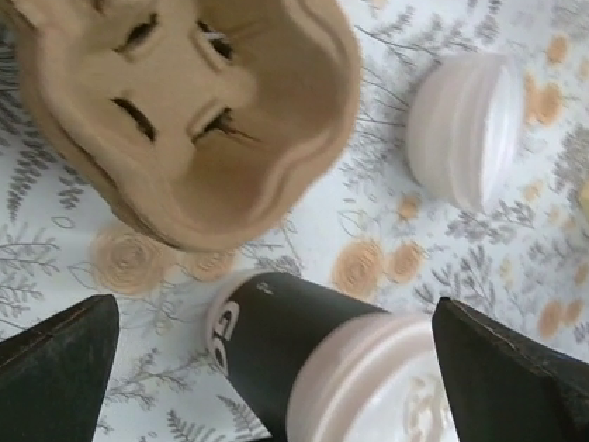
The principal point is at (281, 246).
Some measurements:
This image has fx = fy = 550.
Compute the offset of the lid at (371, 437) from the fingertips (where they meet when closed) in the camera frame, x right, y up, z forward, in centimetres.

(3.5, -5.4, 5.8)

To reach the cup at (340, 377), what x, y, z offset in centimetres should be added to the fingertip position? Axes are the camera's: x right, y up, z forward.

(2.3, -2.9, 4.7)

